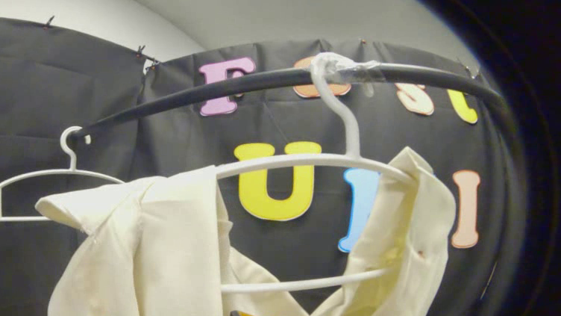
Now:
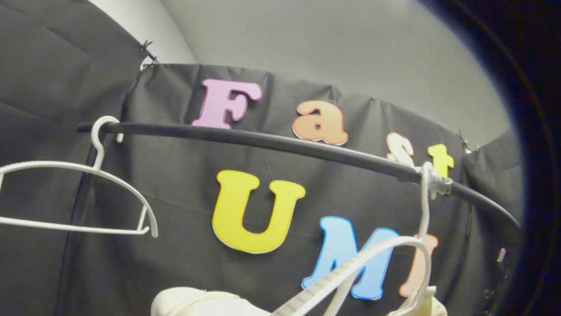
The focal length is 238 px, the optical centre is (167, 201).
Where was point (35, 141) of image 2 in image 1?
[62, 159]
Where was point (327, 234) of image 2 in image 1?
[354, 187]
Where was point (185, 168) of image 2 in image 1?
[204, 152]
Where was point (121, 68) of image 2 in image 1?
[124, 77]
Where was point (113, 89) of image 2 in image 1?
[123, 97]
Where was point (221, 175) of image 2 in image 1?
[237, 150]
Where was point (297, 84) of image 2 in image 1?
[286, 47]
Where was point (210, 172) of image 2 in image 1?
[228, 151]
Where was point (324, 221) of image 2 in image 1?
[348, 174]
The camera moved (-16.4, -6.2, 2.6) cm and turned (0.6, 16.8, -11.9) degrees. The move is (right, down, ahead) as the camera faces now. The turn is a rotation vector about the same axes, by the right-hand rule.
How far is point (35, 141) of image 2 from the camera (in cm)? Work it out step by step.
In image 1: (62, 159)
Lens distortion: too large to triangulate
Depth by eye ~ 73.0 cm
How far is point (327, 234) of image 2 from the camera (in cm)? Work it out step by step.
In image 1: (354, 187)
Lens distortion: too large to triangulate
Depth by eye ~ 71.2 cm
